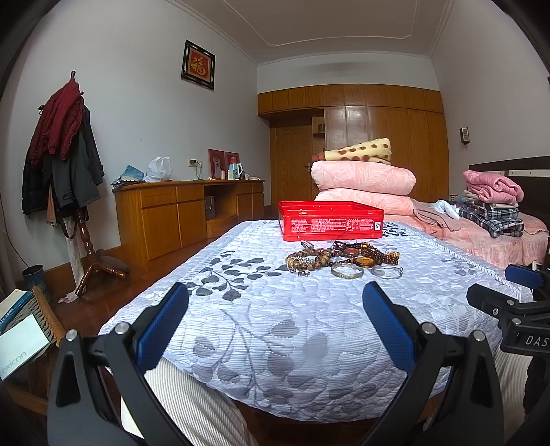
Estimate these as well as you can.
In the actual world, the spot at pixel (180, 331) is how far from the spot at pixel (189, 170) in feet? 8.4
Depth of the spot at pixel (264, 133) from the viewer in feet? 13.8
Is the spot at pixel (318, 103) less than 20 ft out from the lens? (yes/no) Yes.
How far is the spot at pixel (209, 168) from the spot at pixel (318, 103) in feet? 7.7
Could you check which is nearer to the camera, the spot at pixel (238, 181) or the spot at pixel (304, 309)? spot at pixel (304, 309)
